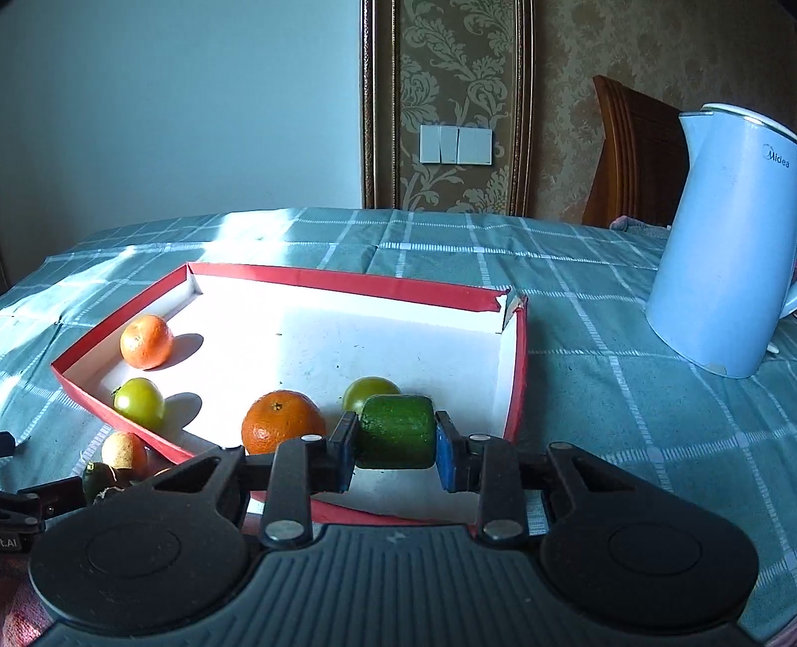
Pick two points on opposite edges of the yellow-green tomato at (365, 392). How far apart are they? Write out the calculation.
True size ≈ 2.8 cm
Edges: (342, 405), (389, 380)
Size in pixels = √((389 − 342)² + (405 − 380)²) = 53 px
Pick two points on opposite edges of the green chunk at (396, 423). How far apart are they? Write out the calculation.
True size ≈ 2.8 cm
Edges: (396, 394), (396, 469)
Size in pixels = 469 − 394 = 75 px
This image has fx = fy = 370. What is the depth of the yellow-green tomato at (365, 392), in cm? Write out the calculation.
Distance = focal length × true size / size in pixels = 370 × 2.8 / 53 = 19.5 cm
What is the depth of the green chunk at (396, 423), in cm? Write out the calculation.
Distance = focal length × true size / size in pixels = 370 × 2.8 / 75 = 13.8 cm
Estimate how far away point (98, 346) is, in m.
0.24
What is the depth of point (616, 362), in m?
0.26
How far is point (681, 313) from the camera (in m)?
0.26
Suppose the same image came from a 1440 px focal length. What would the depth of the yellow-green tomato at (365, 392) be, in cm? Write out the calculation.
Distance = focal length × true size / size in pixels = 1440 × 2.8 / 53 = 76.1 cm
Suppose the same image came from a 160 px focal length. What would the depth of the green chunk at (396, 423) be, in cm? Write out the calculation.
Distance = focal length × true size / size in pixels = 160 × 2.8 / 75 = 6.0 cm
